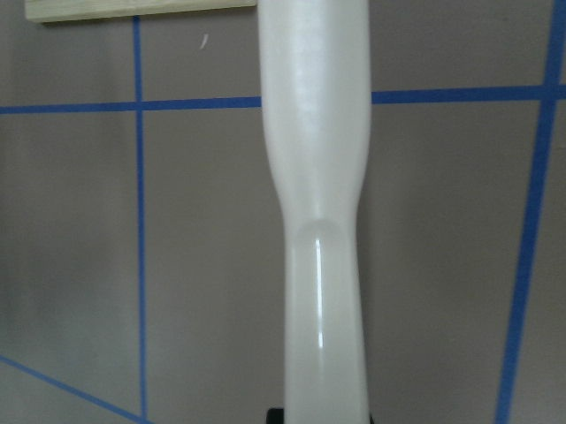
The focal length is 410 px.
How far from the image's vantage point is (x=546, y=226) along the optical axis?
29.6cm

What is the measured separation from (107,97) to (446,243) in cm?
40.3

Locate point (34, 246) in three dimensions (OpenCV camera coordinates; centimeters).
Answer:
(-35.6, 5.0, 58.1)

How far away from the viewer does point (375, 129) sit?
13.54 inches

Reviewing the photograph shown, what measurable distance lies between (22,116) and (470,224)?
0.575 m

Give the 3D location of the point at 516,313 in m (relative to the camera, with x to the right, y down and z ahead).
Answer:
(0.178, 0.079, 0.313)

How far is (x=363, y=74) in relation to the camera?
144 millimetres

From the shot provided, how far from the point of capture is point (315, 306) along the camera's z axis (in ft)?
0.442

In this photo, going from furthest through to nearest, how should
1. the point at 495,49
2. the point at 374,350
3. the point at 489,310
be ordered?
the point at 374,350 → the point at 489,310 → the point at 495,49

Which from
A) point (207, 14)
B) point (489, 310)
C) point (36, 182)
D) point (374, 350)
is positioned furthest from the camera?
point (36, 182)

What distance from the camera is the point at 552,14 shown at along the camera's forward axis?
27.8 cm

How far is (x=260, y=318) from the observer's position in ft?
1.387

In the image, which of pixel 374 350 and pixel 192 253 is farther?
pixel 192 253

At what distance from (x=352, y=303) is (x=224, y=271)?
312 millimetres

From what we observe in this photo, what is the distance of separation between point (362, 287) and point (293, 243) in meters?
0.240

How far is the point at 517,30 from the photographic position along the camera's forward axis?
0.947ft

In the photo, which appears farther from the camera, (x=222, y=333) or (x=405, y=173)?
(x=222, y=333)

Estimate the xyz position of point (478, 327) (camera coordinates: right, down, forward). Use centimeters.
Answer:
(15.6, 9.3, 32.7)

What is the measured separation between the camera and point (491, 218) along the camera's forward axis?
313 millimetres

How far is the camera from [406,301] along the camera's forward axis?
0.351m

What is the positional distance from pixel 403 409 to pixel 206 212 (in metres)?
0.268

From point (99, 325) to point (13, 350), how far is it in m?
0.230
